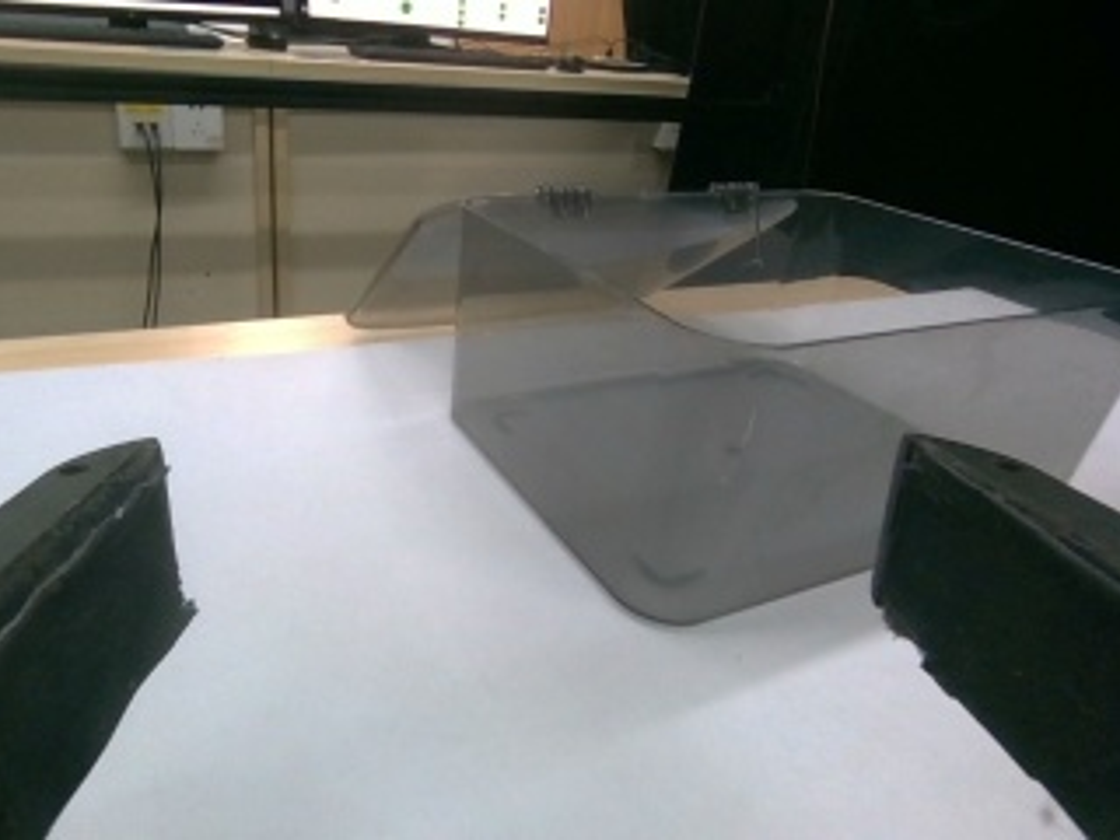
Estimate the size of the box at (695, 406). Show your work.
Real size ≈ 25.6 cm
Edges: (453, 406), (1111, 406)
Apparent size = 1111 - 453 = 658 px
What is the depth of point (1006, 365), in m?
0.246
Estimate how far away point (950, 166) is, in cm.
123.1
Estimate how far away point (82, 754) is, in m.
0.073
